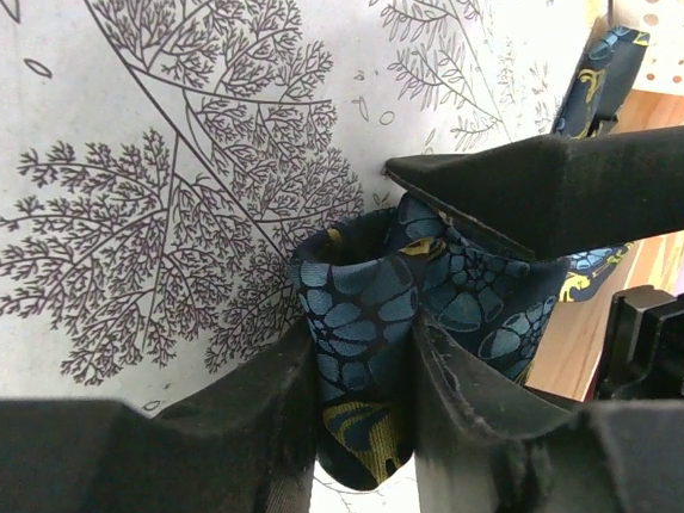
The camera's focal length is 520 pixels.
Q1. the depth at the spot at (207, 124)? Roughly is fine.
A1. 11 cm

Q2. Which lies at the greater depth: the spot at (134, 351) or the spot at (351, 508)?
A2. the spot at (351, 508)

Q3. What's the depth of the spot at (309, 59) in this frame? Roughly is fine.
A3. 12 cm

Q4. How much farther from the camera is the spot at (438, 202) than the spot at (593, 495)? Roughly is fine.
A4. 10 cm

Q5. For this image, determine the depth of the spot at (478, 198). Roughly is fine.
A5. 11 cm

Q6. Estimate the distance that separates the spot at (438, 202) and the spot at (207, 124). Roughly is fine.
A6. 6 cm

